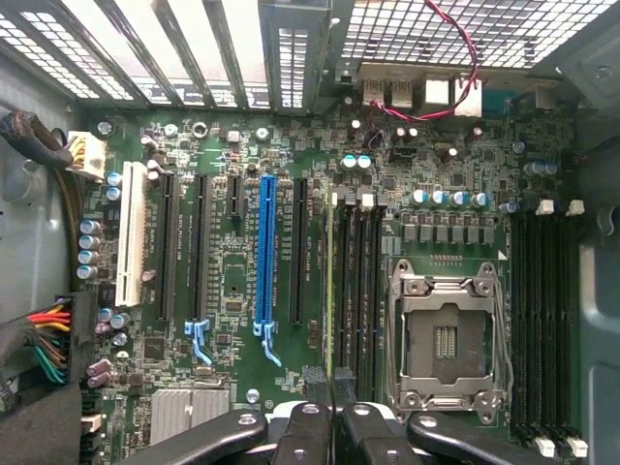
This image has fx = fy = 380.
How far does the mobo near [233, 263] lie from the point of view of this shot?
The distance between the lens and the mobo near [233, 263] is 24.1 cm.
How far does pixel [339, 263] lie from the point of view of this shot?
The distance between the lens and pixel [339, 263] is 24.2 cm.
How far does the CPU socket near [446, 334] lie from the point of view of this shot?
The distance between the lens and the CPU socket near [446, 334] is 24.3 cm.
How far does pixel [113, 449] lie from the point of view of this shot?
The distance between the lens and pixel [113, 449] is 23.0 cm.
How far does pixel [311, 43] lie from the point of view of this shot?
The distance between the lens and pixel [311, 43] is 16.4 cm.
